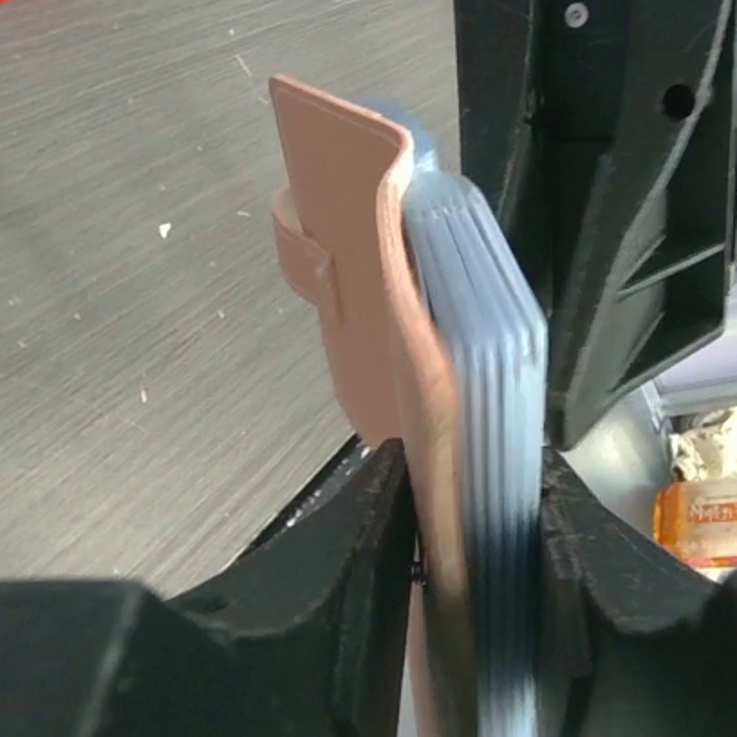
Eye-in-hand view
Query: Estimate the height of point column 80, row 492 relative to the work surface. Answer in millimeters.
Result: 0
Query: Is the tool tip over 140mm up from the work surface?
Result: yes
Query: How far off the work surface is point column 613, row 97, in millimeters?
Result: 350
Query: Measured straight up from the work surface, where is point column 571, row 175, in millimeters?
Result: 337
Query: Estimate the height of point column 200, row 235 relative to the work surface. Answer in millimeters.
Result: 0
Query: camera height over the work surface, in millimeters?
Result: 419
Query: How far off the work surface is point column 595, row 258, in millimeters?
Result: 348
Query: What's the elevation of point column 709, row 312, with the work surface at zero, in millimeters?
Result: 351
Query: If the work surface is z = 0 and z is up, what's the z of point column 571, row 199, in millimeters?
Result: 336
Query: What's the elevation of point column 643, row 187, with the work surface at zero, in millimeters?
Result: 357
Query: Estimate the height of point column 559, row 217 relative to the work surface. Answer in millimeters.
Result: 332
